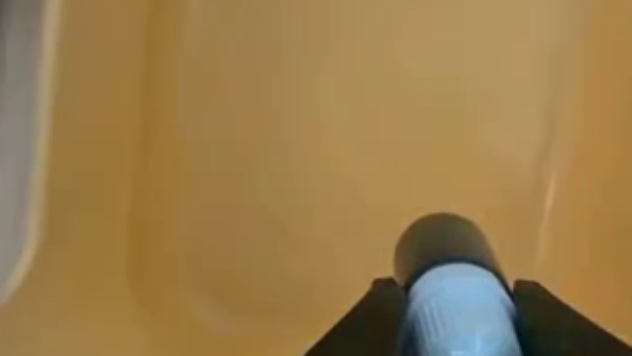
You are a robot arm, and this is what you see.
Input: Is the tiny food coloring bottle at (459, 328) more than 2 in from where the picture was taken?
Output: yes
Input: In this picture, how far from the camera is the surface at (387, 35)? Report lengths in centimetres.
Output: around 18.6 cm
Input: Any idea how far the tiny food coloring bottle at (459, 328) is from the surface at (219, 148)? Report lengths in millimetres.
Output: around 120 mm
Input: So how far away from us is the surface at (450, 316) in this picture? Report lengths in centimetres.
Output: around 9.0 cm
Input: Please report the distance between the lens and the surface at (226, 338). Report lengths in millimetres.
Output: around 195 mm
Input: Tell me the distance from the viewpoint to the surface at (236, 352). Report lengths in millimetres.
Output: around 192 mm
